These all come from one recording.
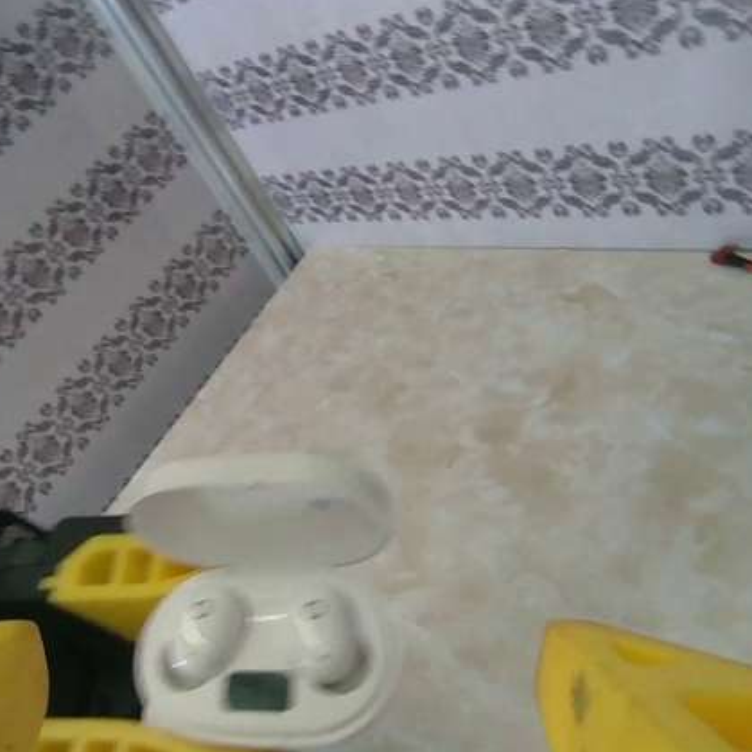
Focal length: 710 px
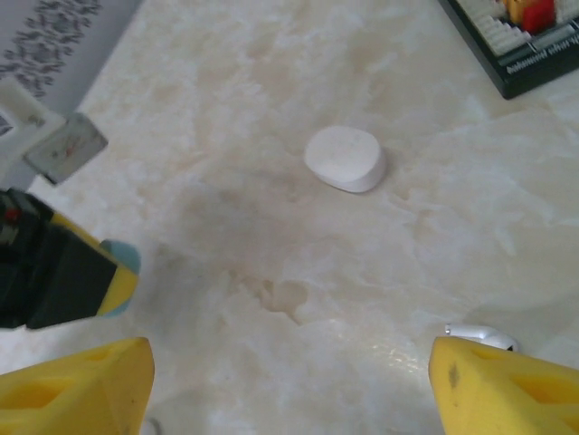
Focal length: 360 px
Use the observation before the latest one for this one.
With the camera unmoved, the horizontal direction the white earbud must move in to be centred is right.
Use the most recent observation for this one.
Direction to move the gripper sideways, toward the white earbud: right.
